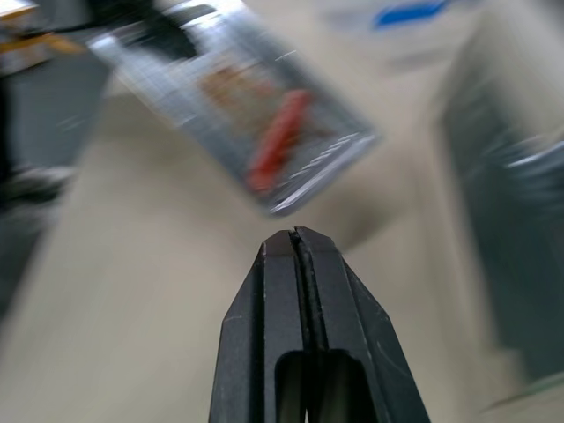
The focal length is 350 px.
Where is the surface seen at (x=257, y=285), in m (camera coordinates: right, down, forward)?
(-0.004, 0.015, 0.069)

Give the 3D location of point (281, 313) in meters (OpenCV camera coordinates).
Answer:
(0.001, 0.018, 0.062)

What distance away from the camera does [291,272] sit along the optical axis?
0.229 ft

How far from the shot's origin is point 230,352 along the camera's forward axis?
58 mm

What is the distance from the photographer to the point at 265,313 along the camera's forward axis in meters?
0.062

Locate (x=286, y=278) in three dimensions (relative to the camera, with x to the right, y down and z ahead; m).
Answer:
(0.002, 0.013, 0.068)

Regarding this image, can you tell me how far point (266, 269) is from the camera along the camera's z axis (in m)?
0.071

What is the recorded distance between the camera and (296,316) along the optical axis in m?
0.061

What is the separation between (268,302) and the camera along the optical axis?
2.50 inches

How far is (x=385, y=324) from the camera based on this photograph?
0.208 ft

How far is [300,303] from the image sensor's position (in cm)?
6.6

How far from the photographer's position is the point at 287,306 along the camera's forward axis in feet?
0.206
